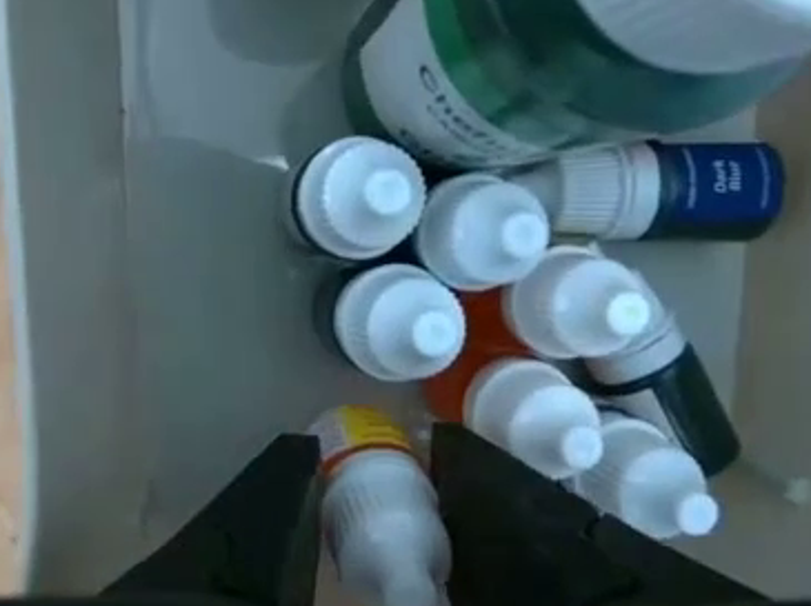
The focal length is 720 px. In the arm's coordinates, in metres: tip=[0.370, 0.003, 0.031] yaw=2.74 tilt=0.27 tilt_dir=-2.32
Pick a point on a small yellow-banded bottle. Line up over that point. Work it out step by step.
Small yellow-banded bottle: pixel (383, 507)
Going straight down, the gripper lands at: (374, 450)
Error right in the picture ≈ -0.003 m
Error up in the picture ≈ -0.001 m
Picture right, in the arm's axes = (cos(yaw), sin(yaw)) = (cos(2.74), sin(2.74)) = (-0.920, 0.391)
Picture up, in the arm's axes = (-sin(yaw), cos(yaw)) = (-0.391, -0.920)
Move = error right * picture right + error up * picture up = -0.003 * (-0.920, 0.391) + (-0.001) * (-0.391, -0.920) = (0.003, 0.000) m
New position = tip + move = (0.370, 0.003) + (0.003, 0.000) = (0.373, 0.003) m
Distance to move = sqrt(0.003^2 + 0.000^2) = 0.003 m
Lined up before moving (within 0.02 m)? 0.003 < 0.02, so yes
